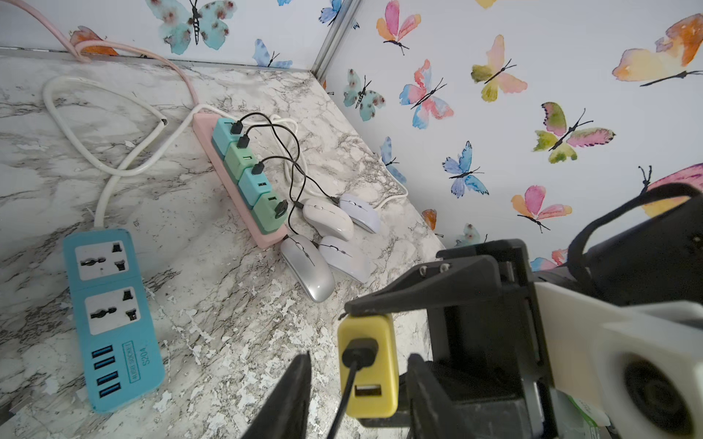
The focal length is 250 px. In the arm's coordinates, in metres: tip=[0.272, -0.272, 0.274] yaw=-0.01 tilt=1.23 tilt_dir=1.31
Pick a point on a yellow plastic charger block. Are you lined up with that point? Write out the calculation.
Yellow plastic charger block: pixel (374, 392)
Where the gripper would land if it went straight down: (214, 411)
Error right in the image ≈ 0.020 m
Error up in the image ≈ -0.006 m, after correcting for the viewing angle (in raw pixels, the point is above the landing spot)
Image right, in the arm's axes = (cos(yaw), sin(yaw)) = (cos(-0.01), sin(-0.01)) = (1.000, -0.010)
Image up, in the arm's axes = (-sin(yaw), cos(yaw)) = (0.010, 1.000)
Move = error right · image right + error up · image up = 0.020 · (1.000, -0.010) + (-0.006) · (0.010, 1.000) = (0.020, -0.006) m
Target = tip + move = (0.272, -0.272) + (0.020, -0.006) = (0.292, -0.278) m
Distance to move = √(0.020² + (-0.006)²) = 0.021 m
Lined up (within 0.02 m)? 0.021 ≥ 0.02, so no
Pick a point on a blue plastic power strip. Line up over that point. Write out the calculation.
Blue plastic power strip: pixel (123, 366)
Where the gripper would land if it went straight down: (214, 411)
Error right in the image ≈ -0.090 m
Error up in the image ≈ 0.026 m
Image right, in the arm's axes = (cos(yaw), sin(yaw)) = (cos(-0.01), sin(-0.01)) = (1.000, -0.010)
Image up, in the arm's axes = (-sin(yaw), cos(yaw)) = (0.010, 1.000)
Move = error right · image right + error up · image up = -0.090 · (1.000, -0.010) + 0.026 · (0.010, 1.000) = (-0.090, 0.027) m
Target = tip + move = (0.272, -0.272) + (-0.090, 0.027) = (0.182, -0.245) m
Distance to move = √((-0.090)² + 0.027²) = 0.094 m
Lined up to begin with (within 0.02 m)? 0.094 ≥ 0.02, so no
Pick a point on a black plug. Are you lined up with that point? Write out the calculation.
Black plug: pixel (360, 352)
Where the gripper would land if it went straight down: (214, 411)
Error right in the image ≈ 0.007 m
Error up in the image ≈ 0.006 m
Image right, in the arm's axes = (cos(yaw), sin(yaw)) = (cos(-0.01), sin(-0.01)) = (1.000, -0.010)
Image up, in the arm's axes = (-sin(yaw), cos(yaw)) = (0.010, 1.000)
Move = error right · image right + error up · image up = 0.007 · (1.000, -0.010) + 0.006 · (0.010, 1.000) = (0.007, 0.006) m
Target = tip + move = (0.272, -0.272) + (0.007, 0.006) = (0.279, -0.266) m
Distance to move = √(0.007² + 0.006²) = 0.009 m
Lined up (within 0.02 m)? 0.009 < 0.02, so yes
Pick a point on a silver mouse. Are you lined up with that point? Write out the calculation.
Silver mouse: pixel (304, 258)
Where the gripper would land if it went straight down: (214, 411)
Error right in the image ≈ 0.064 m
Error up in the image ≈ 0.184 m
Image right, in the arm's axes = (cos(yaw), sin(yaw)) = (cos(-0.01), sin(-0.01)) = (1.000, -0.010)
Image up, in the arm's axes = (-sin(yaw), cos(yaw)) = (0.010, 1.000)
Move = error right · image right + error up · image up = 0.064 · (1.000, -0.010) + 0.184 · (0.010, 1.000) = (0.066, 0.183) m
Target = tip + move = (0.272, -0.272) + (0.066, 0.183) = (0.338, -0.089) m
Distance to move = √(0.066² + 0.183²) = 0.195 m
Lined up (within 0.02 m)? 0.195 ≥ 0.02, so no
